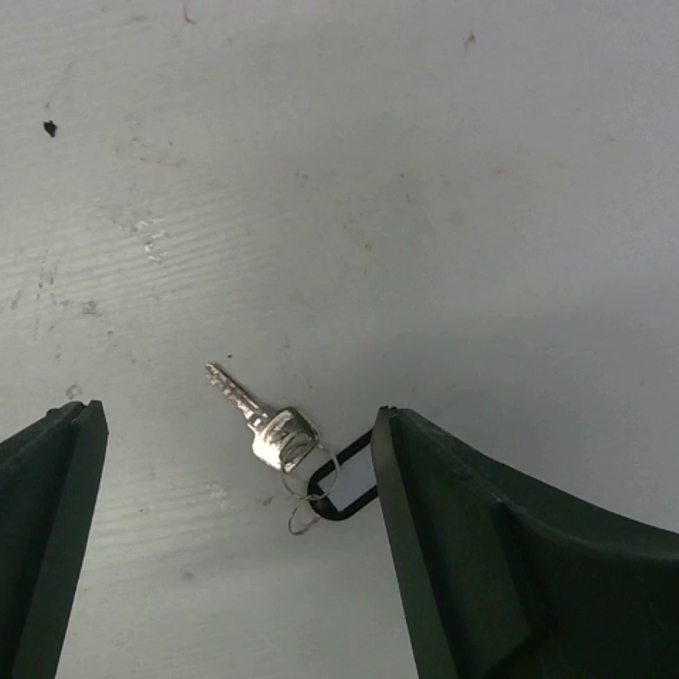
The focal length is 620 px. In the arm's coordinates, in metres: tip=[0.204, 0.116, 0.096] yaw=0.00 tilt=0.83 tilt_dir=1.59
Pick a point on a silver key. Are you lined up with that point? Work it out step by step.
Silver key: pixel (285, 432)
Going straight down, the gripper lands at: (245, 374)
Error right in the image ≈ 0.016 m
Error up in the image ≈ -0.023 m
Image right, in the arm's axes = (cos(yaw), sin(yaw)) = (cos(0.00), sin(0.00)) = (1.000, 0.000)
Image up, in the arm's axes = (-sin(yaw), cos(yaw)) = (0.000, 1.000)
Move = error right × image right + error up × image up = 0.016 × (1.000, 0.000) + (-0.023) × (0.000, 1.000) = (0.016, -0.023) m
Goal = tip + move = (0.204, 0.116) + (0.016, -0.023) = (0.220, 0.093) m
Distance to move = √(0.016² + (-0.023)²) = 0.028 m
Lined up (within 0.02 m)? 0.028 ≥ 0.02, so no
